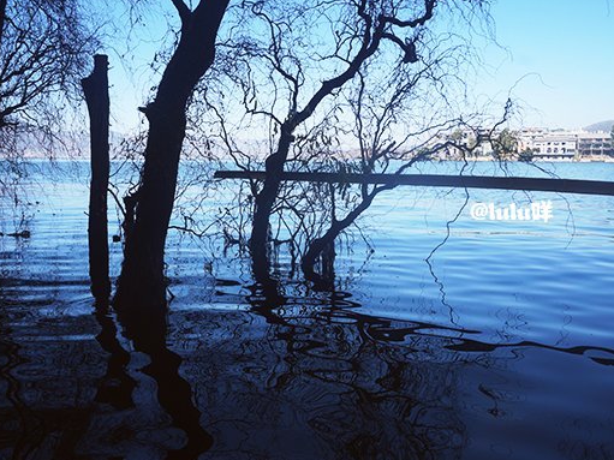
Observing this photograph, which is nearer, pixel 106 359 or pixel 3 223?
pixel 106 359

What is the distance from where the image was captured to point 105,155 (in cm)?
884

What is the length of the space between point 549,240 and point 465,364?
12096mm

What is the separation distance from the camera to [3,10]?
11.6m

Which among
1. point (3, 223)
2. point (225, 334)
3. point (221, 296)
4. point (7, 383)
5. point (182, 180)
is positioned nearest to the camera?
point (7, 383)

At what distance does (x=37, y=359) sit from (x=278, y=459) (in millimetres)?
2837

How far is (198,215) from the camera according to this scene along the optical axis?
2414 centimetres

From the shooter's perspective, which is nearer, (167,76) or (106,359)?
(106,359)

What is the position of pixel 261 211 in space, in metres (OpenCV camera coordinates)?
(-0.84, -0.33, 11.79)

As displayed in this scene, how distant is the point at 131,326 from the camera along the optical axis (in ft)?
21.9

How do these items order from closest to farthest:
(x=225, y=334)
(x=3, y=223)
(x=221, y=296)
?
(x=225, y=334) < (x=221, y=296) < (x=3, y=223)

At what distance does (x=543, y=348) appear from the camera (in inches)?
245

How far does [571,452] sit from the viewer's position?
3840 millimetres

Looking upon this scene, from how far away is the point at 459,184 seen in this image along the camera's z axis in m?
10.3

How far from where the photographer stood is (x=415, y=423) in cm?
426

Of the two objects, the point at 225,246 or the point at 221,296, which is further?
the point at 225,246

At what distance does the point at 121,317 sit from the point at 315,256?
496cm

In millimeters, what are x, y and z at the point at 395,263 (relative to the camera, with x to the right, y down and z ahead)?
(1699, 643, 12304)

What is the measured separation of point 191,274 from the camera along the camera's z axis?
34.8 ft

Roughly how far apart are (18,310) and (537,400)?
5.79 metres

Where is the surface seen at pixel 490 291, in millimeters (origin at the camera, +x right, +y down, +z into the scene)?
(2675, 892, 9400)

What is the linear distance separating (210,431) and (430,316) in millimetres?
4184

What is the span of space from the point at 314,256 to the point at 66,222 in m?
11.3
